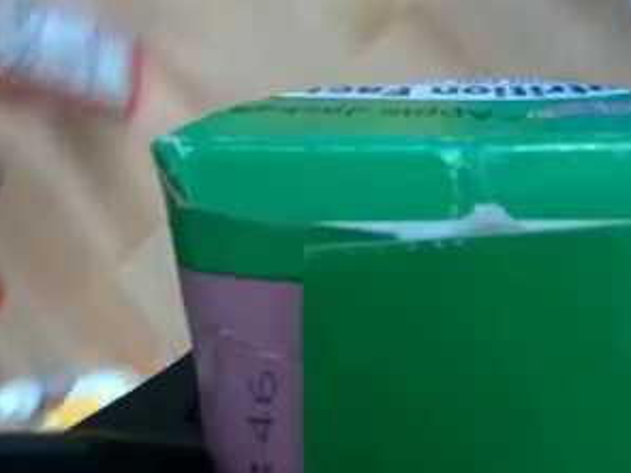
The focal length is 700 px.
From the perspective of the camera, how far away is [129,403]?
0.07 m

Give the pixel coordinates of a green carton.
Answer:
(458, 326)

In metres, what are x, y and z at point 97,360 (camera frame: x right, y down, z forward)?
(-0.115, 0.066, 0.398)

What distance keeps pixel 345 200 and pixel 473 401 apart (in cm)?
1.8

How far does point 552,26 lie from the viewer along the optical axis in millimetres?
315

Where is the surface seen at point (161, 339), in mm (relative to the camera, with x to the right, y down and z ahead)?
(-79, 53, 385)

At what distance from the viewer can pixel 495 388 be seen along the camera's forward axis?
0.05 meters

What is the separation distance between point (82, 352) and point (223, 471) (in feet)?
1.20

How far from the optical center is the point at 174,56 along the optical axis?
1.281ft

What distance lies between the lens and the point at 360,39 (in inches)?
13.79

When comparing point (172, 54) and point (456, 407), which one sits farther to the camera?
point (172, 54)

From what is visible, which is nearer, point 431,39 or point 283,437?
point 283,437

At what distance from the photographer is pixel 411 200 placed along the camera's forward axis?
0.05m

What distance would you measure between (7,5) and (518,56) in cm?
23.1

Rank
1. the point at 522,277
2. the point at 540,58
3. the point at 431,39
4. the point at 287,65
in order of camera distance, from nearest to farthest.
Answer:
the point at 522,277
the point at 540,58
the point at 431,39
the point at 287,65

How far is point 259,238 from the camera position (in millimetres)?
56

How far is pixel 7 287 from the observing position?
423 mm
